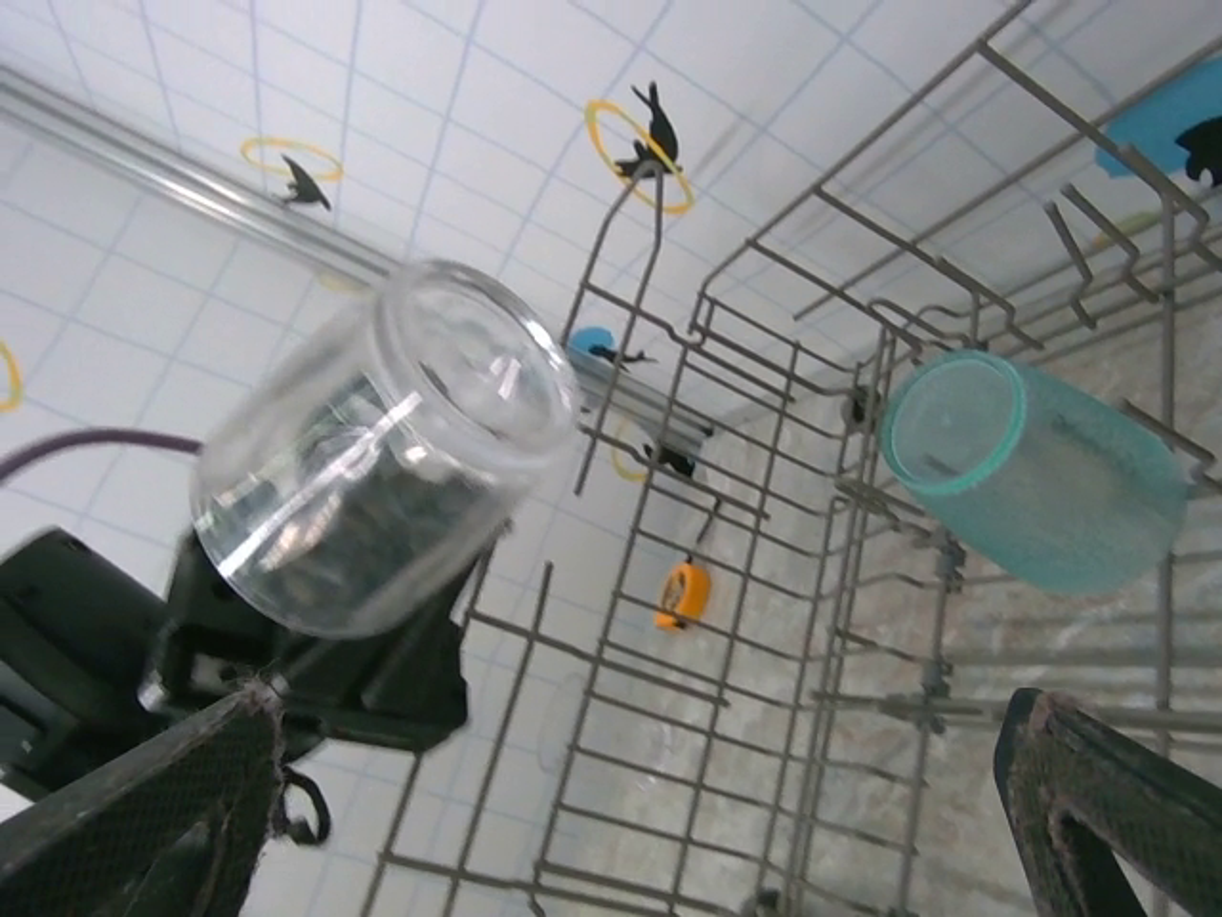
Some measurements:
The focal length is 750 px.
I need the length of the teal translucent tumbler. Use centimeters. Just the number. 11.5
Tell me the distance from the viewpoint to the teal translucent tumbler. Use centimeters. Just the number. 24.4
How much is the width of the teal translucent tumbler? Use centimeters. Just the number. 6.8
